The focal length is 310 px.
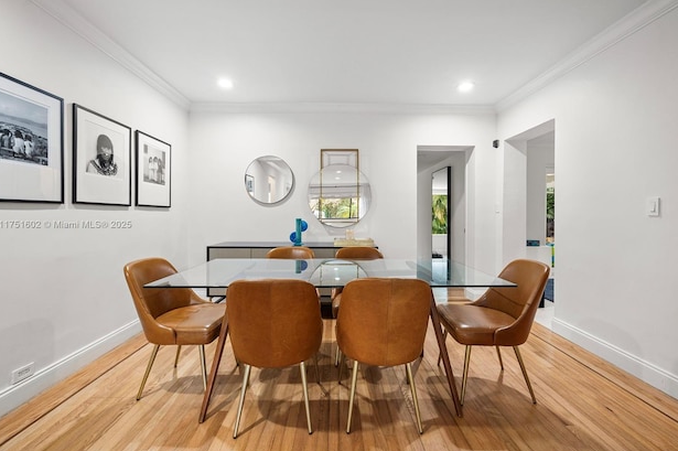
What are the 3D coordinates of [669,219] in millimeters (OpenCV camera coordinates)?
(2117, -36, 1980)

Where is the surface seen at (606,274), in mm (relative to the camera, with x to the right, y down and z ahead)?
(2109, 381, 2442)

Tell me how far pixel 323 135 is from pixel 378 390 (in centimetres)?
303

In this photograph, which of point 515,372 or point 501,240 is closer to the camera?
point 515,372

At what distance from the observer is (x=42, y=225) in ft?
6.66

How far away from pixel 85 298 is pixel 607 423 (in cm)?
348

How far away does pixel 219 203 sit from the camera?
13.3 feet

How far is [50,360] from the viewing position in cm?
208

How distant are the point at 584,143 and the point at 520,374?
1981 mm

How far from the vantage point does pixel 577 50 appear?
2.63 m

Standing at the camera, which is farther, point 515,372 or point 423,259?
point 423,259

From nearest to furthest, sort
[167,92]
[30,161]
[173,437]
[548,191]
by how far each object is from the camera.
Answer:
[173,437]
[30,161]
[167,92]
[548,191]

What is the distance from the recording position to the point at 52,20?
2.10 metres

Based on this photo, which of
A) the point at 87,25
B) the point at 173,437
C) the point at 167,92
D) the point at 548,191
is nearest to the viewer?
the point at 173,437

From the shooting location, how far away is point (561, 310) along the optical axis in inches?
115

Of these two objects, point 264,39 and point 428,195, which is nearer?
point 264,39

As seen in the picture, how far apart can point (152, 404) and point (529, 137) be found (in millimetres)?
4362

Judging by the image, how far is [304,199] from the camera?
160 inches

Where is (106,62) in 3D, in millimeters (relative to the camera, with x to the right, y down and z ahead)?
(-1897, -1333, 2585)

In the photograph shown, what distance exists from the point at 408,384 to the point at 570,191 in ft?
7.35

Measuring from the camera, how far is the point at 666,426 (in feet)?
5.46

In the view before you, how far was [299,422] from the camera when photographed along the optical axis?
5.60ft

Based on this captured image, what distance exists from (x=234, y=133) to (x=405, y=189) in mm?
2294
